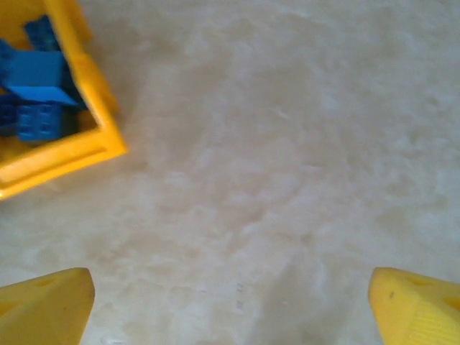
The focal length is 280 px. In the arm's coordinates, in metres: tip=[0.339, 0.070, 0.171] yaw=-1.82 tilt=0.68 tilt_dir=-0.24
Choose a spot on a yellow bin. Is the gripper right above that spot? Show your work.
Yellow bin: pixel (26, 165)
Spot straight below the gripper: (232, 257)
Error right in the image ≈ -0.165 m
Error up in the image ≈ 0.074 m
Image right, in the arm's axes = (cos(yaw), sin(yaw)) = (cos(-1.82), sin(-1.82)) = (-0.247, -0.969)
Image up, in the arm's axes = (-sin(yaw), cos(yaw)) = (0.969, -0.247)
Move = error right × image right + error up × image up = -0.165 × (-0.247, -0.969) + 0.074 × (0.969, -0.247) = (0.112, 0.142) m
Goal = tip + move = (0.339, 0.070) + (0.112, 0.142) = (0.451, 0.212) m
Length of the move = √(0.112² + 0.142²) = 0.181 m
Lined up (within 0.02 m)? 0.181 ≥ 0.02, so no
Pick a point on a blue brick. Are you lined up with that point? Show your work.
Blue brick: pixel (42, 122)
Spot straight below the gripper: (232, 257)
Error right in the image ≈ -0.157 m
Error up in the image ≈ 0.110 m
Image right, in the arm's axes = (cos(yaw), sin(yaw)) = (cos(-1.82), sin(-1.82)) = (-0.247, -0.969)
Image up, in the arm's axes = (-sin(yaw), cos(yaw)) = (0.969, -0.247)
Move = error right × image right + error up × image up = -0.157 × (-0.247, -0.969) + 0.110 × (0.969, -0.247) = (0.145, 0.125) m
Goal = tip + move = (0.339, 0.070) + (0.145, 0.125) = (0.484, 0.195) m
Length of the move = √(0.145² + 0.125²) = 0.191 m
Lined up (within 0.02 m)? 0.191 ≥ 0.02, so no
